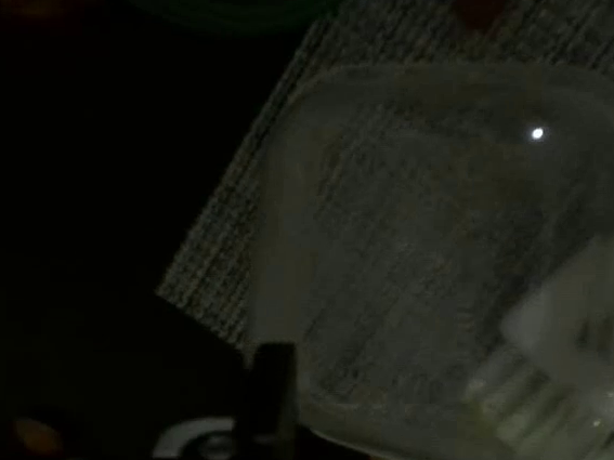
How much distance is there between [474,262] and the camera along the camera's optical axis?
193mm

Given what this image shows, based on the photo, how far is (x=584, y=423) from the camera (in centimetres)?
17.3

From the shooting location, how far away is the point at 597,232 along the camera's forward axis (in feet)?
0.588

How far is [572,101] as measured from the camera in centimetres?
17.8

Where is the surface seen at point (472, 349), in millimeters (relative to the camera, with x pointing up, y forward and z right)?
(-30, 196, 42)

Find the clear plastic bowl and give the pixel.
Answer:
(407,225)

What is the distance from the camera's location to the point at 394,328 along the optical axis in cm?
20.5

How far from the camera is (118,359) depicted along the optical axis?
0.800 ft

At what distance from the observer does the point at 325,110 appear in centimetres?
19.9

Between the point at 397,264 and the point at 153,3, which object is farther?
the point at 397,264

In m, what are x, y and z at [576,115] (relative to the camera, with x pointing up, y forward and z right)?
(0.026, 0.179, 0.061)

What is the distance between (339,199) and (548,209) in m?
0.052

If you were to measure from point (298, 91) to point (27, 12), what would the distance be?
0.074 m

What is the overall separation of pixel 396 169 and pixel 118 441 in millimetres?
128

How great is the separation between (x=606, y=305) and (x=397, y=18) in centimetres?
8.2

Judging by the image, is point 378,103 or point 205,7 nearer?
point 205,7

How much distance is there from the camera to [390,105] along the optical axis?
7.61 inches
